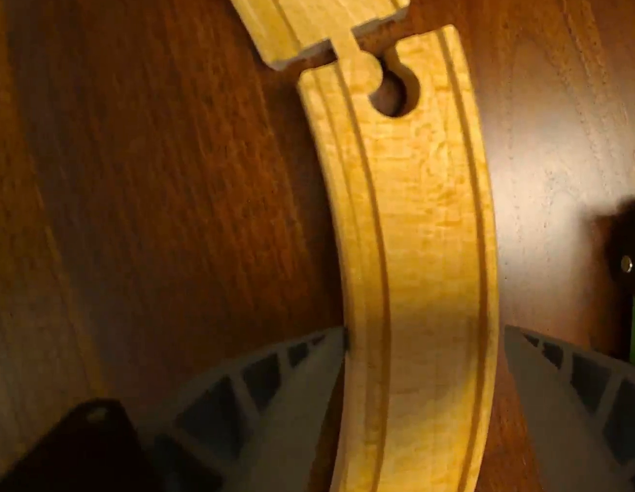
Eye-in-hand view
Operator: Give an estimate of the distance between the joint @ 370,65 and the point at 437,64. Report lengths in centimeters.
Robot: 1.7 cm
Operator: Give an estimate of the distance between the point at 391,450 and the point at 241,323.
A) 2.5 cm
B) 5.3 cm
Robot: B
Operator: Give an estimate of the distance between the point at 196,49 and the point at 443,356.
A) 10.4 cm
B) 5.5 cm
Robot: A
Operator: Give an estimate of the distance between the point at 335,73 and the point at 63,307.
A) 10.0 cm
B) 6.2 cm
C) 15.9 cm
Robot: A
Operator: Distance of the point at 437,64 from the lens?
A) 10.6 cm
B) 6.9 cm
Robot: A
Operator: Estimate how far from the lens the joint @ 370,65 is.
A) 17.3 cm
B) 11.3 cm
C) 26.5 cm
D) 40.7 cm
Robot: B
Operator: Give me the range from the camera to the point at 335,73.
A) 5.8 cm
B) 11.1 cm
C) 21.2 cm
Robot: B
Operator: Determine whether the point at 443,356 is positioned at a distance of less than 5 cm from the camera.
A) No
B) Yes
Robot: A
